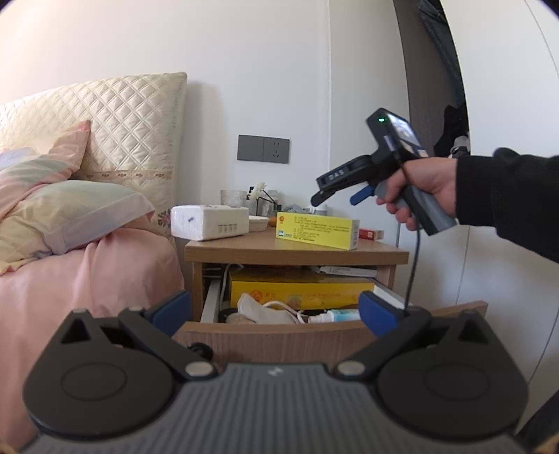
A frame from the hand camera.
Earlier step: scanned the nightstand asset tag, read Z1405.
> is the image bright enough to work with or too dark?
Bright enough, well lit
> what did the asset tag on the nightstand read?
The nightstand's asset tag read Z1405.
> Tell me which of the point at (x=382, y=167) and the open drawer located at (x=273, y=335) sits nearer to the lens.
The open drawer located at (x=273, y=335)
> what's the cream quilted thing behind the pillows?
It's the padded headboard of the bed.
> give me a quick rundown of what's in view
A bedside table with its drawer pulled out and boxes on top stands next to a bed with pink bedding, while a hand on the right holds a black handheld device and dark gripper fingers show at the bottom.
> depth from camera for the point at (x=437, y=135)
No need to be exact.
36 inches
